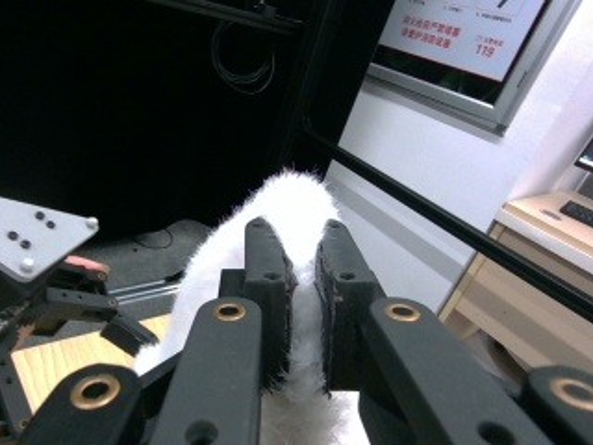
camera range to the point at (271, 132): 1.58 m
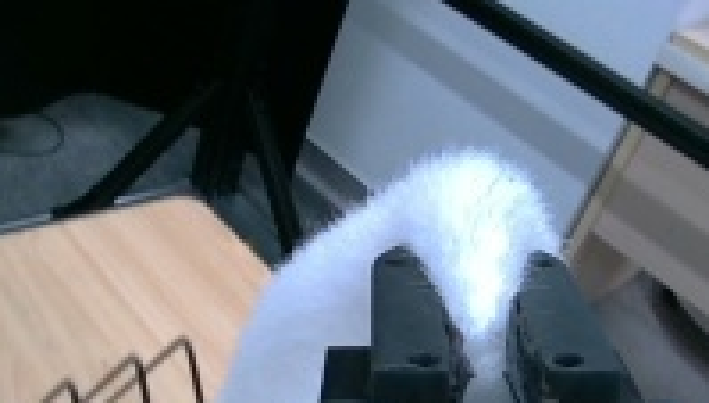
camera range to the point at (40, 55): 1.68 m
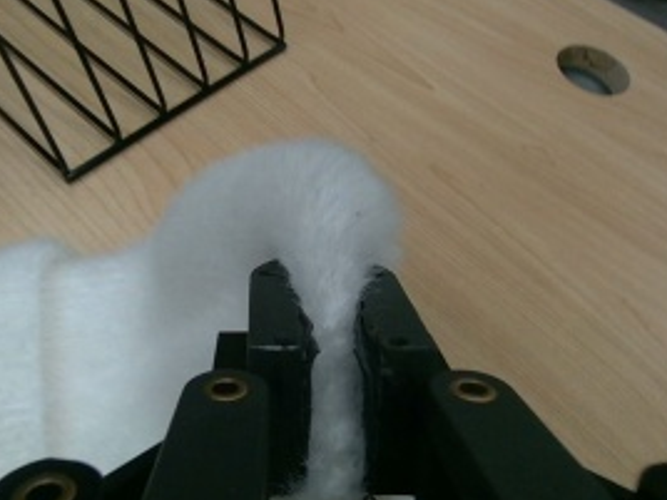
camera range to the point at (85, 197): 0.25 m
